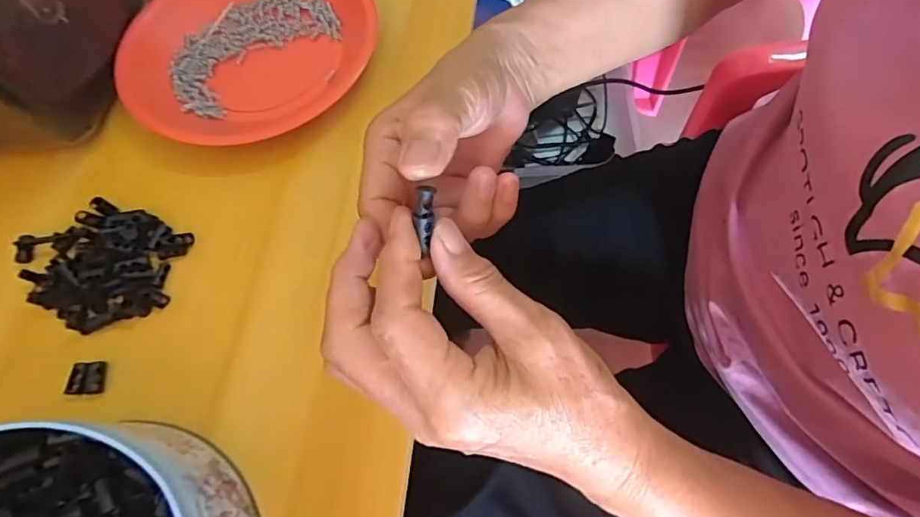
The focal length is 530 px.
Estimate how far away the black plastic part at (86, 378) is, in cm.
32.4
